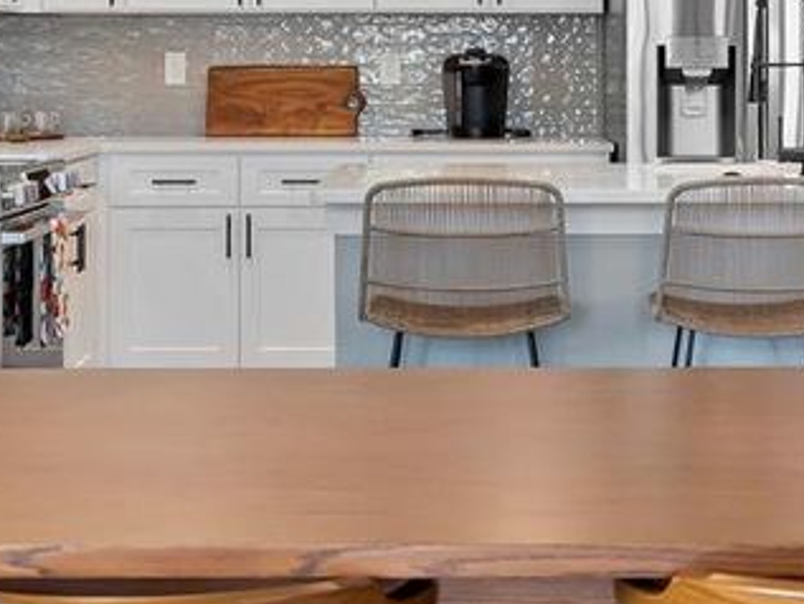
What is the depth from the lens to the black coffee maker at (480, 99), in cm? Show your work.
Edges: (476, 46), (476, 140)
Physical size across the line of sight ≈ 33.9 cm
Apparent size = 140 - 46 = 94 px
Focal length ≈ 1650 px
Distance from the camera = focal length · physical size / apparent size = 1650 · 33.9 / 94 = 595.1 cm
